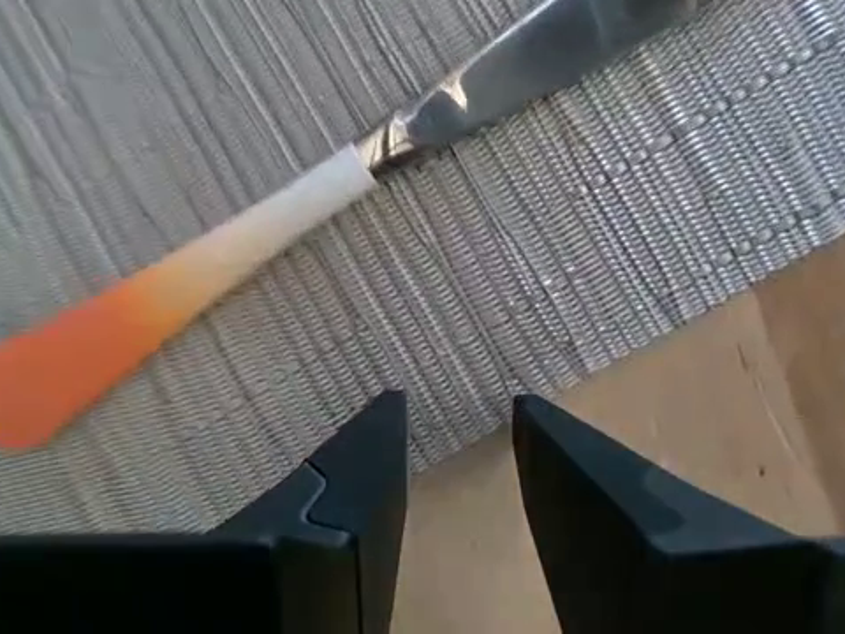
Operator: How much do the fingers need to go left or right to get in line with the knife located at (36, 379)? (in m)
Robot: Estimate: 0.09 m to the left.
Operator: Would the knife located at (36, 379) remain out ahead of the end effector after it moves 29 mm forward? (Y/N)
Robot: N
